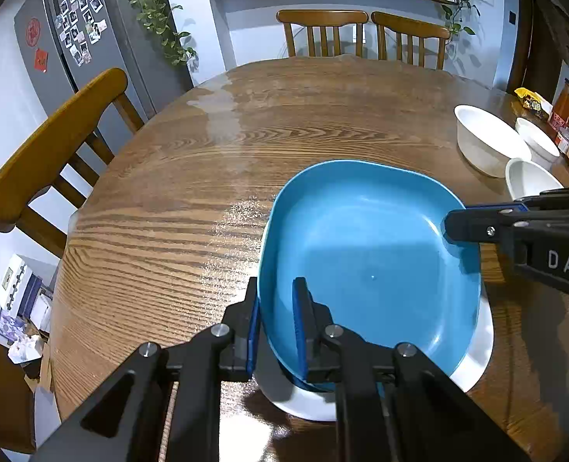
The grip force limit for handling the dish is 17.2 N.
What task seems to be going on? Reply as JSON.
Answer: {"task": "picking up or placing a blue dish on a white dish"}
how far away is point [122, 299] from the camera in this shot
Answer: 16.1 cm, roughly.
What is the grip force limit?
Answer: The grip force limit is 17.2 N.
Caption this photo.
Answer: Gripper holding blue dish over table
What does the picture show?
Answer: Black gripper fingers hold a tilted blue dish above a white one on a wooden table, with white bowls to the right and chairs around it.
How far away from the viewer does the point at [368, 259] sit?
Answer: Maybe 13.5 cm.
